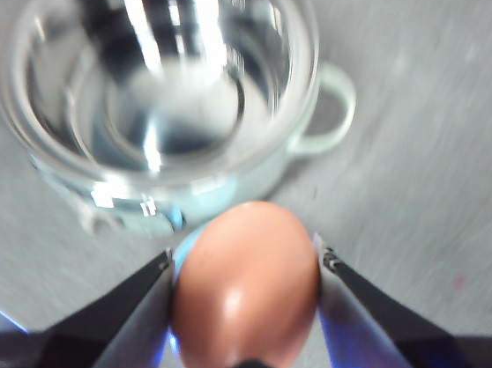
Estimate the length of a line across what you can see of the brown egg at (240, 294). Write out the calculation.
Physical size ≈ 4.4 cm
Endpoints: (172, 316), (317, 271)
Apparent size = sqrt((317 - 172)^2 + (316 - 271)^2) = 152 px
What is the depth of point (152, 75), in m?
0.41
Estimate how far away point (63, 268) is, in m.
0.37
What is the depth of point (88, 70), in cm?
36.8
